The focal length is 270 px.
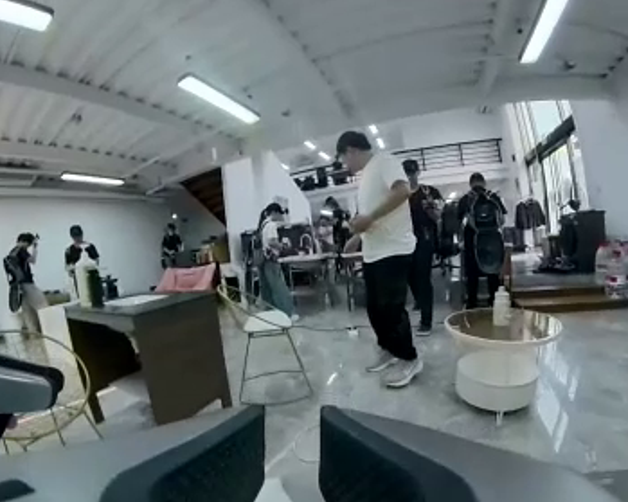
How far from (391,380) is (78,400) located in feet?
7.270

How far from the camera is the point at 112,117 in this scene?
2.796 meters

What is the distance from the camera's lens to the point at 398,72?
2.851m

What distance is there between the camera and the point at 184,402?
3.323ft

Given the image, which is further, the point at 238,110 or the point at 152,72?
the point at 238,110

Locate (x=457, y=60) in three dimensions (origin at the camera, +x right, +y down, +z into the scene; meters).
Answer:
(1.604, -2.134, 2.559)

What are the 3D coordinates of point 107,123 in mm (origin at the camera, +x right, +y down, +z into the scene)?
(-2666, -1748, 2875)

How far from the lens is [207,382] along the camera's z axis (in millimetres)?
1156

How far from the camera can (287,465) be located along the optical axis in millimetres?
946

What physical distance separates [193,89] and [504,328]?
3.019m

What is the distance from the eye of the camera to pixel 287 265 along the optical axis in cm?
404.8

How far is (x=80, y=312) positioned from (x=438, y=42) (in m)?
3.609

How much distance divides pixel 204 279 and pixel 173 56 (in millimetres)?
2204

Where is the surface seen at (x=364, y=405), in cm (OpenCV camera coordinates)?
(29.4, 86.1, 137.1)

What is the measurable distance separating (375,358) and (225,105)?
286.5 cm

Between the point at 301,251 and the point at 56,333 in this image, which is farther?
the point at 301,251

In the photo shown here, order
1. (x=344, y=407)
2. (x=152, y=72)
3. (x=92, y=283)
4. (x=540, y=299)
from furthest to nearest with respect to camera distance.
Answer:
1. (x=540, y=299)
2. (x=152, y=72)
3. (x=344, y=407)
4. (x=92, y=283)

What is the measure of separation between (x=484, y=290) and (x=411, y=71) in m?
2.685

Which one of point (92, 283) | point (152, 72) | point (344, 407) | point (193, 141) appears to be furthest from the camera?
point (193, 141)

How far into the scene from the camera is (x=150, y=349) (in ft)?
2.986

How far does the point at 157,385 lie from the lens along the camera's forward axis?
912mm

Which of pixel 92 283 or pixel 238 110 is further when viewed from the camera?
pixel 238 110

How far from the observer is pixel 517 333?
105.2cm
